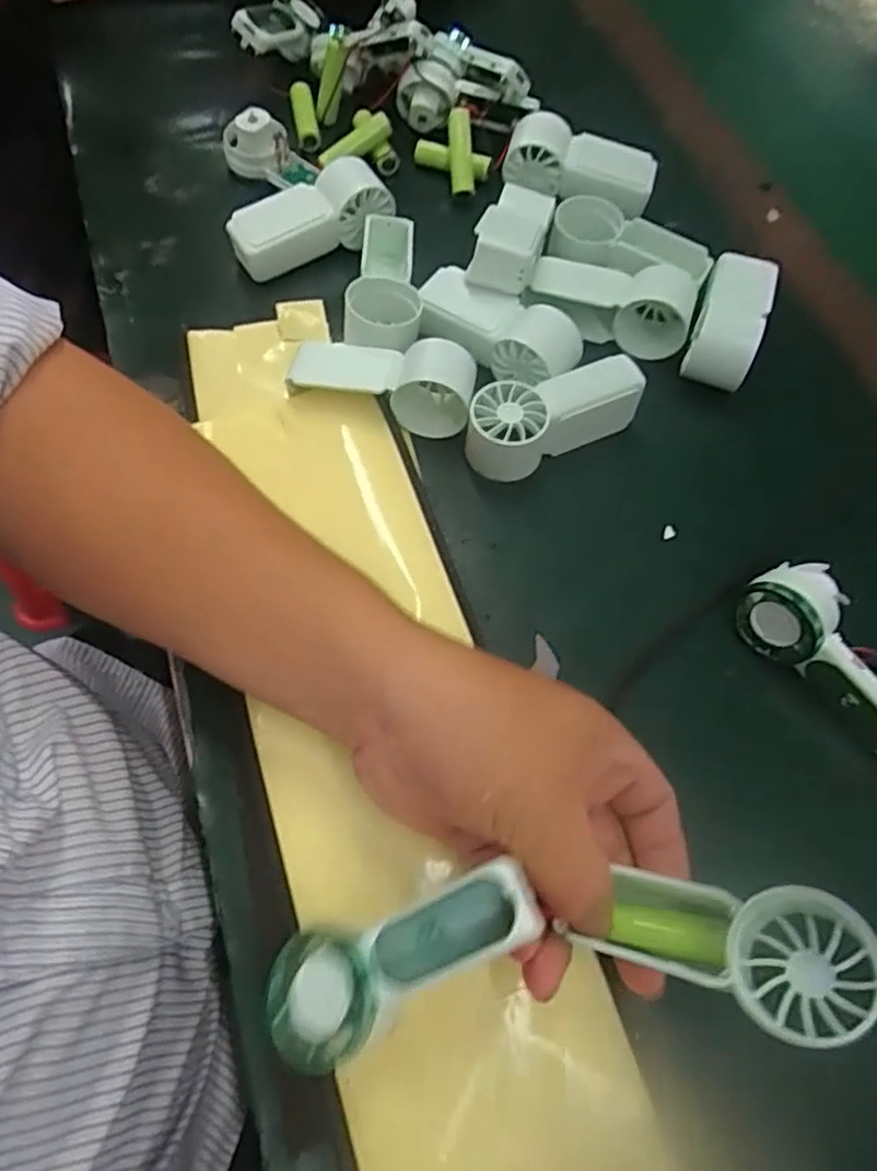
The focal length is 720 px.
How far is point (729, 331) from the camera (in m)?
0.390
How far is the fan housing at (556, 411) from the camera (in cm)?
36.5
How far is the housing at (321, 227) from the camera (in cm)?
41.5
